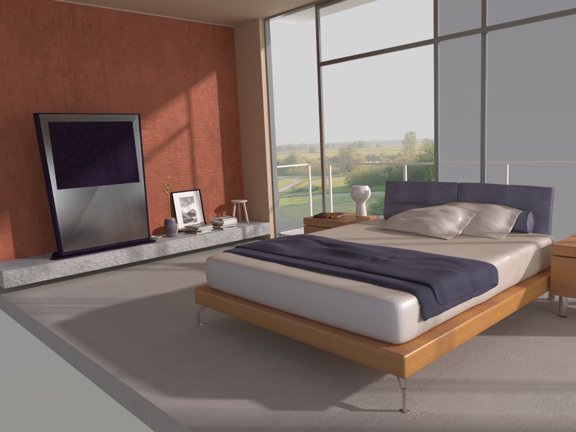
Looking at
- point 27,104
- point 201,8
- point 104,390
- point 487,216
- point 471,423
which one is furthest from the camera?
point 201,8

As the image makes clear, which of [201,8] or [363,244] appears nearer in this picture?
[363,244]

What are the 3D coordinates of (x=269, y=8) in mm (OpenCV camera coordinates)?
(-239, -2706, 6511)

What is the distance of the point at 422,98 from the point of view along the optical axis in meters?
24.1

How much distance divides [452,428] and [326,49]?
22897 millimetres

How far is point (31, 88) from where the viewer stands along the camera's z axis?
18.3 ft

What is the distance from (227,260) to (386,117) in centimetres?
2166

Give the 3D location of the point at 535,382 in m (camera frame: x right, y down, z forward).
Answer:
(1.40, 0.94, 2.83)

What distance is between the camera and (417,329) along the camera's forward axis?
2715mm

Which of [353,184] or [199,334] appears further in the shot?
[353,184]

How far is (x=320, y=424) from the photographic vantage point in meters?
2.51

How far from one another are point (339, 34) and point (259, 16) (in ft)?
58.3

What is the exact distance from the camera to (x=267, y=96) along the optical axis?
717 cm

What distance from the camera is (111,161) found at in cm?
583

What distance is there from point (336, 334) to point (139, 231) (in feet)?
12.6

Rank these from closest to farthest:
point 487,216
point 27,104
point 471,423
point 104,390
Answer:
point 471,423
point 104,390
point 487,216
point 27,104

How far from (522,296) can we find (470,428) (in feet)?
4.65

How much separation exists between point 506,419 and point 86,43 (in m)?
5.81

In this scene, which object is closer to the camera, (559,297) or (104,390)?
(104,390)

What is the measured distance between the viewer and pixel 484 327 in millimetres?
3128

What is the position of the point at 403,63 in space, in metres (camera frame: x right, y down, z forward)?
(5.52, -7.29, 23.82)

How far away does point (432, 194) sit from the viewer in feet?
16.2

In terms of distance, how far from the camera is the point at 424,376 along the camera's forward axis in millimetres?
2964
